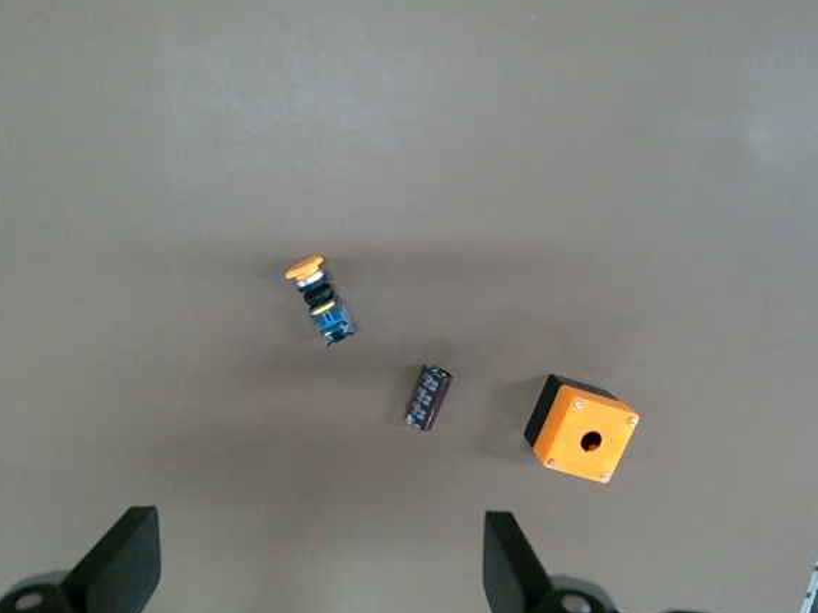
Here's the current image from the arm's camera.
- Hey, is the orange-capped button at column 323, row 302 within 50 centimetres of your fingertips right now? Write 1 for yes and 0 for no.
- 1
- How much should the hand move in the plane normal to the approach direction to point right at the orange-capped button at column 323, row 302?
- left by 2.3 centimetres, up by 3.7 centimetres
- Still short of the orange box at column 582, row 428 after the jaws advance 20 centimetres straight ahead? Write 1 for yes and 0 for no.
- 1
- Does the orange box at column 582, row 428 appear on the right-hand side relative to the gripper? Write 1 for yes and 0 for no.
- 1
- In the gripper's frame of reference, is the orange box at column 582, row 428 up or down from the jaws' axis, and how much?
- down by 8.3 centimetres
